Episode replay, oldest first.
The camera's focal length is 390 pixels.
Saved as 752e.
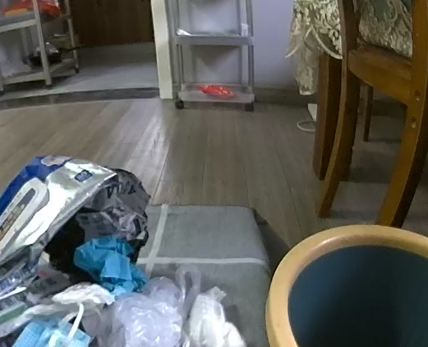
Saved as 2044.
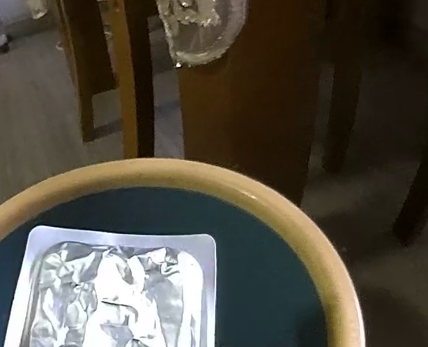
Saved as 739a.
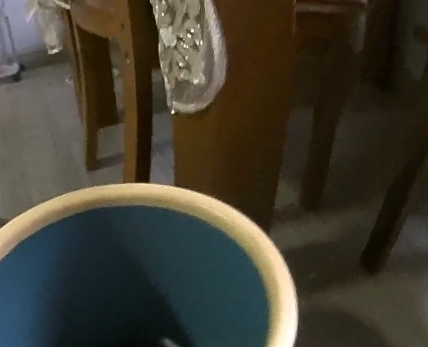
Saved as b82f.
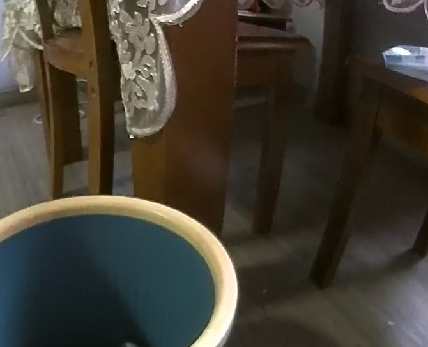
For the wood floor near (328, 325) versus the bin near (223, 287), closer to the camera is the bin.
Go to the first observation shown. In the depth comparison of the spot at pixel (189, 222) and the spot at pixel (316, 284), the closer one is the spot at pixel (316, 284).
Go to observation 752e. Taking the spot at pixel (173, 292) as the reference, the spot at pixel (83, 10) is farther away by 3.02 m.
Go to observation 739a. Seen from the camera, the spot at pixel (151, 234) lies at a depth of 0.38 m.
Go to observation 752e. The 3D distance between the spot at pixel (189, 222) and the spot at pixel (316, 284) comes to 0.16 m.
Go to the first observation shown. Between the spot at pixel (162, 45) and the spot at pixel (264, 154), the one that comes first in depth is the spot at pixel (264, 154).
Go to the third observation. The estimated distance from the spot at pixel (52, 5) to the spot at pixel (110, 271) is 0.75 m.
